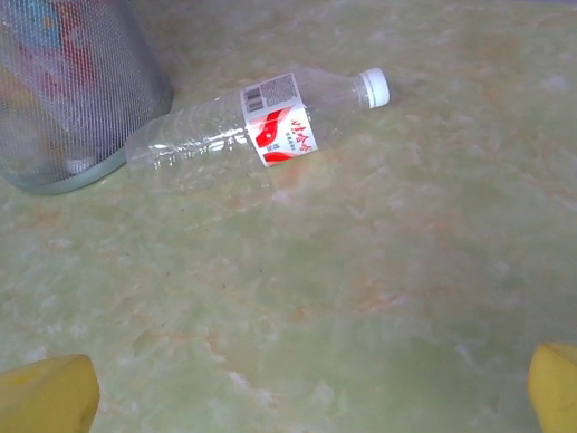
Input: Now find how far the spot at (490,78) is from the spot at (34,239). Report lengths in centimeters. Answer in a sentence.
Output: It's about 45.5 centimetres.
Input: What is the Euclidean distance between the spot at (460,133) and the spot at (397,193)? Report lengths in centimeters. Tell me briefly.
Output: Somewhere around 7.8 centimetres.
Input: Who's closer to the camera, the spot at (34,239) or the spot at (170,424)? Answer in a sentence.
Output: Pretty sure it's the spot at (170,424).
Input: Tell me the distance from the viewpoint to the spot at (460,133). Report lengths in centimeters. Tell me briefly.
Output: Looks like 35.1 centimetres.
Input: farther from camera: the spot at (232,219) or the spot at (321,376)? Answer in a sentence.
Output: My answer is the spot at (232,219).
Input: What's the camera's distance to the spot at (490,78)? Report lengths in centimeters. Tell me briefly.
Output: Close to 37.7 centimetres.
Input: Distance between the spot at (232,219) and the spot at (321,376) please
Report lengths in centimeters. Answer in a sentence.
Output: That's roughly 15.2 centimetres.
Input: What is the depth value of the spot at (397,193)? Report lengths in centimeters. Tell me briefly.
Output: About 33.7 centimetres.
